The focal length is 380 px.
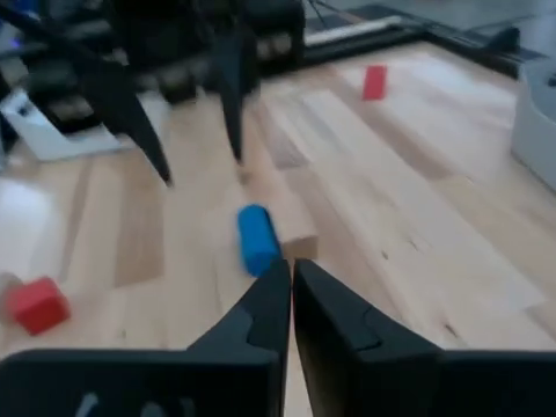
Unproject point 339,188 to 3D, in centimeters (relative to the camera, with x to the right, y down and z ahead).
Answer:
(6.2, -2.1, 38.7)

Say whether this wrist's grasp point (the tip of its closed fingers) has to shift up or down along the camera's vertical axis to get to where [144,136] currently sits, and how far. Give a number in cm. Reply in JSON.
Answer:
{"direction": "up", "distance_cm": 6.3}

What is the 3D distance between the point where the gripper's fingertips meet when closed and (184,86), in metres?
0.198

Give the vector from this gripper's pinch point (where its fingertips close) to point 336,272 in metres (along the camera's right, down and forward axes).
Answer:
(0.042, 0.032, 0.193)

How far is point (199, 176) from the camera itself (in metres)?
0.435

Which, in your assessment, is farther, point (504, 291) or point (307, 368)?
point (504, 291)

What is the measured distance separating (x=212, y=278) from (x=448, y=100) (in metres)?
0.396

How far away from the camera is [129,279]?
32.0cm

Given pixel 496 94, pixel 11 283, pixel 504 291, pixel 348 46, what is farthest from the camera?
pixel 348 46

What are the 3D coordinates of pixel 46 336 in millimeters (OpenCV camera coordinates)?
(-181, 100, 282)

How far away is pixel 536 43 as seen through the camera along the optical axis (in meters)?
2.826

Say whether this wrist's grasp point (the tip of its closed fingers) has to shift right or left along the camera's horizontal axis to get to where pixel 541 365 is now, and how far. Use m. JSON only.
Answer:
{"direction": "right", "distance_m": 0.020}

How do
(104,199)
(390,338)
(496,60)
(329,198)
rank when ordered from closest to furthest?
1. (390,338)
2. (329,198)
3. (104,199)
4. (496,60)

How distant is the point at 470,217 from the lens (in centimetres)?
33.3

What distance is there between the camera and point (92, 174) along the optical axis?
47.0cm

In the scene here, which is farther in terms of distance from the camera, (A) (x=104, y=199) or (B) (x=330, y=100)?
(B) (x=330, y=100)

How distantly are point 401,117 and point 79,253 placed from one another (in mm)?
406

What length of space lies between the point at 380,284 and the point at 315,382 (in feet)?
0.724

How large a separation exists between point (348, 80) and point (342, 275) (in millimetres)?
396

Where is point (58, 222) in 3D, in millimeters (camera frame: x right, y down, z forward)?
(-241, 16, 397)

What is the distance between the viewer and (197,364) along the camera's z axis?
0.112 ft

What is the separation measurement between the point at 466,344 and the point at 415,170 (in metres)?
0.198

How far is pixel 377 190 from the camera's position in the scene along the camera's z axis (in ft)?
1.238

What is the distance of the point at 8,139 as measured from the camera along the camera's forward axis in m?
0.565

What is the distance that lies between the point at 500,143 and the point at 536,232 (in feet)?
0.463

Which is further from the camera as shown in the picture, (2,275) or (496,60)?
(496,60)

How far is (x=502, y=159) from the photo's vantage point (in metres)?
0.394
